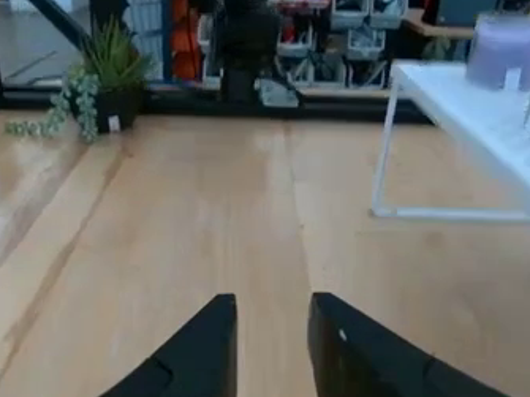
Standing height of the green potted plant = 0.115 metres
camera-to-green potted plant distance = 0.601 metres
